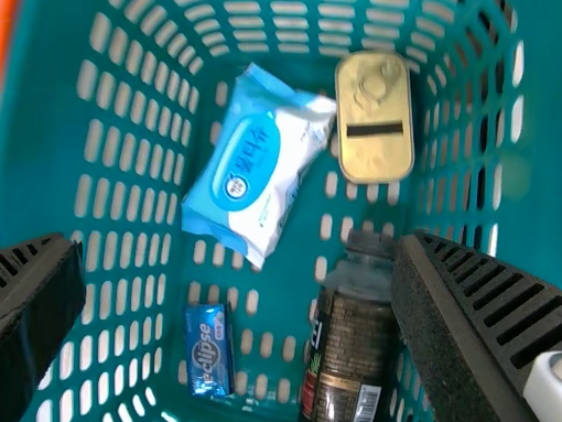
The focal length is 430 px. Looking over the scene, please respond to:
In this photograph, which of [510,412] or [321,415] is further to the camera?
[321,415]

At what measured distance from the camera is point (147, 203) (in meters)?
0.32

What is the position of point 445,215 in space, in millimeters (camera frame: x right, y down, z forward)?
(110, 3, 290)

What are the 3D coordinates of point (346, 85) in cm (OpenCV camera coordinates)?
(5.1, -9.8, 33.6)

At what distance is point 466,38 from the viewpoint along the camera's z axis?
0.27 metres

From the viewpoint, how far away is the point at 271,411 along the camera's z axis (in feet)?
1.22

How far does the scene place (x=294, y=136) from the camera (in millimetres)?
328

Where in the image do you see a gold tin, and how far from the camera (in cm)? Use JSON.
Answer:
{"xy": [375, 153], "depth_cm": 32.8}

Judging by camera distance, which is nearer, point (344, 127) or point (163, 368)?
point (344, 127)

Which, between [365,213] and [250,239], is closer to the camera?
[250,239]

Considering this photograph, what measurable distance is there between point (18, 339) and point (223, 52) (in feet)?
1.07

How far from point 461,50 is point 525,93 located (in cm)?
8.2

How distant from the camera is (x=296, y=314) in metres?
0.38

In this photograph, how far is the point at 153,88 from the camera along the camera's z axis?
308 millimetres

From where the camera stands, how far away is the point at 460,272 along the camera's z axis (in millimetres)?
97

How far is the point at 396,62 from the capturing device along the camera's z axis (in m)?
0.33

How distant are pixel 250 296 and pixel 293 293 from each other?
3.9cm

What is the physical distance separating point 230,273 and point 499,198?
0.23 meters

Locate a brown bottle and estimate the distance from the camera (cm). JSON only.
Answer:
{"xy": [348, 379], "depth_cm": 30.3}
